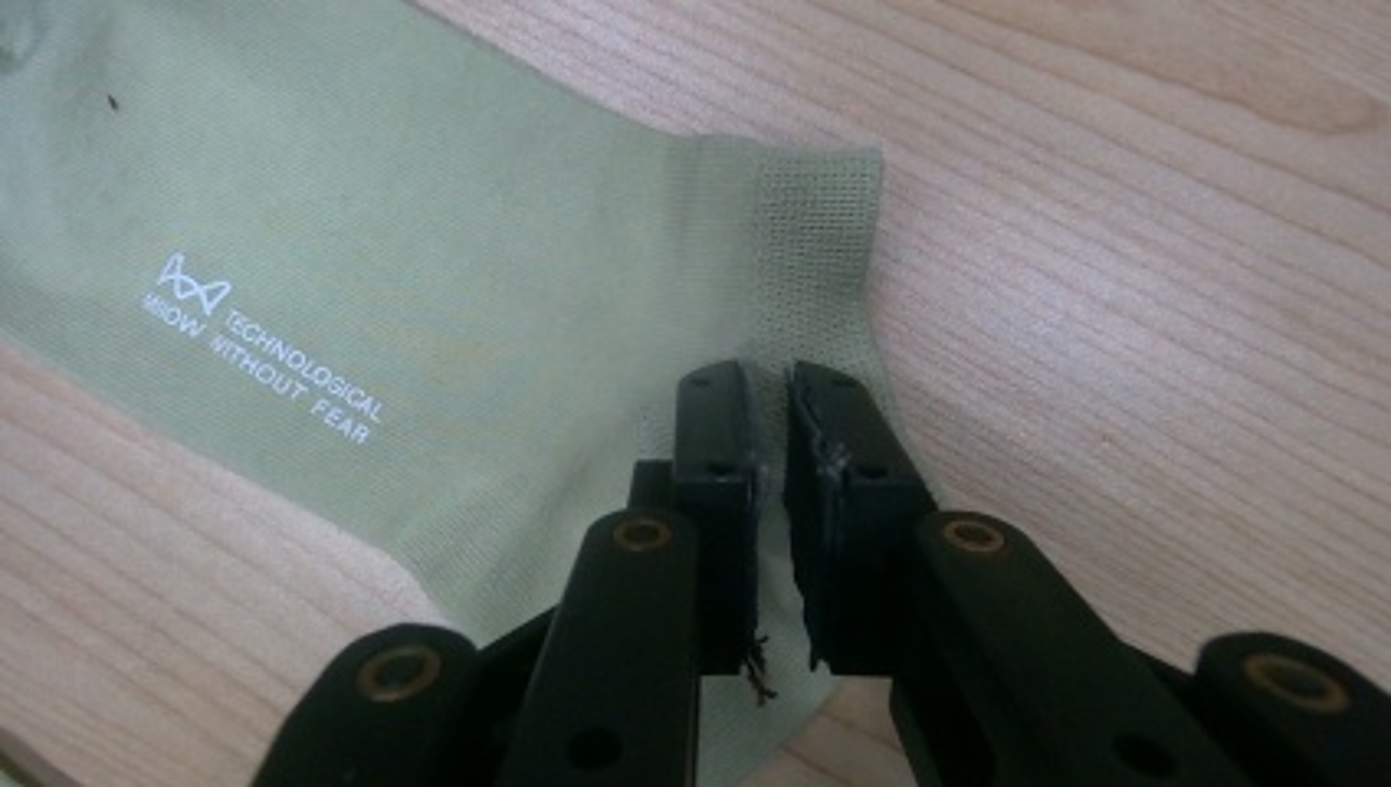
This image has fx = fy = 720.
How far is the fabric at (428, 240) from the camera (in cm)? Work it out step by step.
Real size ≈ 8.1 cm
Edge pixels: (340, 524), (488, 52)
Size in the image = √((488 - 340)² + (524 - 52)²) = 495 px
Distance = focal length × real size / size in the image = 720 × 8.1 / 495 = 11.8 cm
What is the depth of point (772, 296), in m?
0.096
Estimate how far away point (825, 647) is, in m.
0.078
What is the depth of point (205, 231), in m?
0.117
